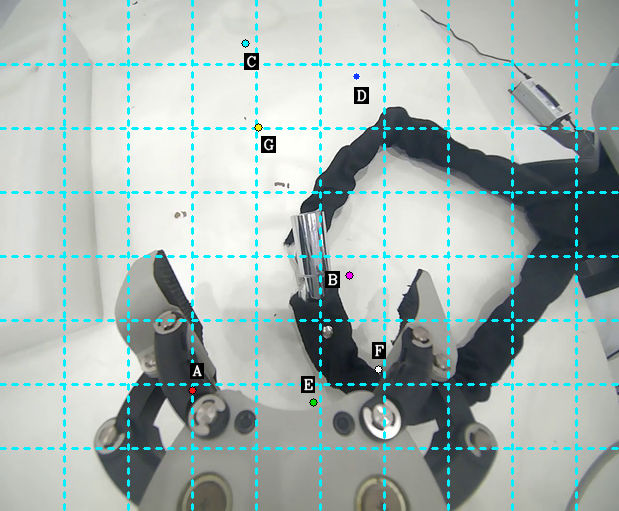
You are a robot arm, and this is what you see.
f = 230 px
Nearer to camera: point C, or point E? Point E is nearer.
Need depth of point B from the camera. It's about 0.159 m away.
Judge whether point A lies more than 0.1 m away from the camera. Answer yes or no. No
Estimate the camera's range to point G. It's about 0.201 m away.
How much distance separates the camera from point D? Around 0.221 m.
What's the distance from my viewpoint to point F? I'd say 0.139 m.
